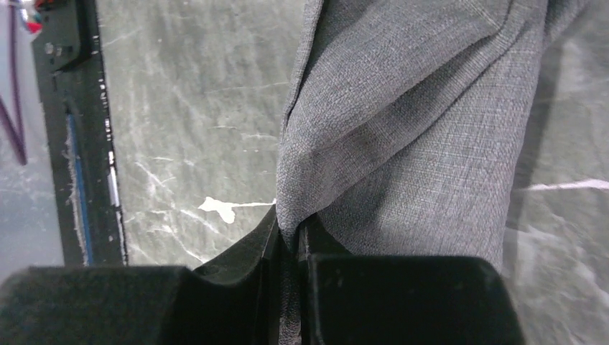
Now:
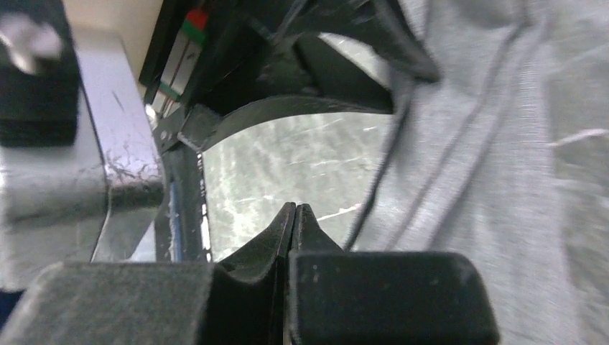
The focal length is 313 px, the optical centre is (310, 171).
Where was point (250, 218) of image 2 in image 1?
[167, 183]
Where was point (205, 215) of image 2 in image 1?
[112, 166]
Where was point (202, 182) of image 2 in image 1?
[108, 122]
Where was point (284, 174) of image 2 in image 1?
[209, 138]
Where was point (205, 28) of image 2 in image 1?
moved
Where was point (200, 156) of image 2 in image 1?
[103, 87]
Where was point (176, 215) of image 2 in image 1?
[77, 158]
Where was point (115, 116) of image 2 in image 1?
out of view
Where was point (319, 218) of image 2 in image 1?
[248, 204]
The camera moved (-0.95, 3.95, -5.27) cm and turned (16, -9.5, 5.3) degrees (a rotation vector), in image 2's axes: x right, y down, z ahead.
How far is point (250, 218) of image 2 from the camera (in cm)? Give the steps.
In image 1: (167, 183)
Lens distortion: small
With the camera's turn undone = (167, 183) rotated by (-16, 9.5, -5.3) degrees = (226, 282)
Parallax in y = 282 - 218 = 64 px
Pixels from centre = 282 - 171 = 111 px
Depth = (focal length * move down - pixels from centre * move ahead) / parallax = (313 * 3.95 - 111 * (-5.27)) / 64 = (1236.35 - (-584.97)) / 64 = 1821.32 / 64 = 28.5 cm
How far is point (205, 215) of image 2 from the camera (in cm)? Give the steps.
In image 1: (112, 166)
Lens distortion: small
With the camera's turn undone = (112, 166) rotated by (-16, 9.5, -5.3) degrees = (176, 268)
Parallax in y = 268 - 215 = 53 px
Pixels from centre = 268 - 171 = 97 px
Depth = (focal length * move down - pixels from centre * move ahead) / parallax = (313 * 3.95 - 97 * (-5.27)) / 53 = (1236.35 - (-511.19)) / 53 = 1747.54 / 53 = 33.0 cm
